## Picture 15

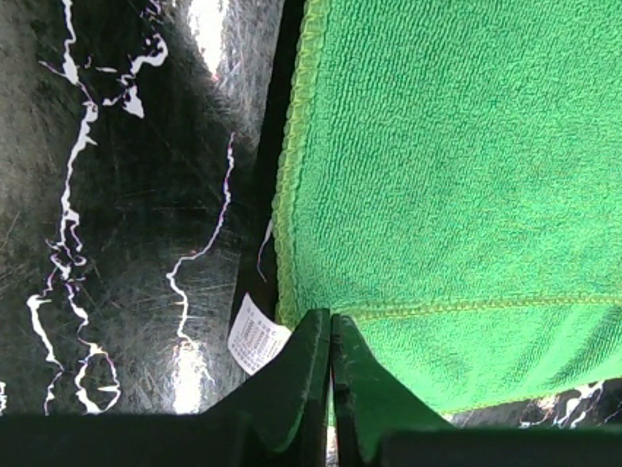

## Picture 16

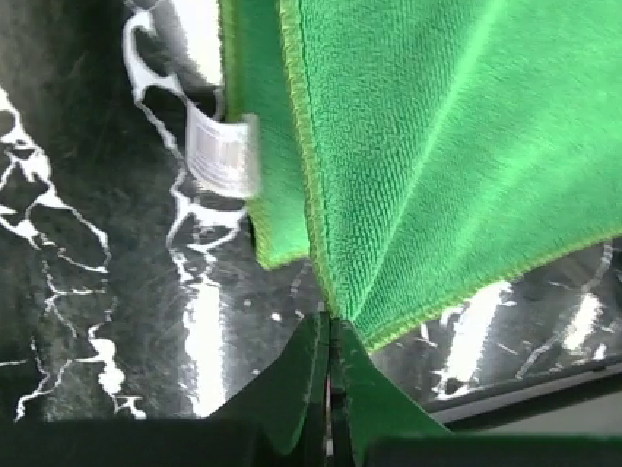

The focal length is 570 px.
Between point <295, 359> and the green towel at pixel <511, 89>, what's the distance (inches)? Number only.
5.2
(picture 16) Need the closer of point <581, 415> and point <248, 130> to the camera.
point <248, 130>
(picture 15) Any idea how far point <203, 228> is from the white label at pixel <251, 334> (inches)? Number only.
1.4
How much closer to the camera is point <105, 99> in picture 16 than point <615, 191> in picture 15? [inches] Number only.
1.1
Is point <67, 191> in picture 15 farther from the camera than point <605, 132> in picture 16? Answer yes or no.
No
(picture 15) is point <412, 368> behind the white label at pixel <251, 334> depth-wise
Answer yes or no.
Yes
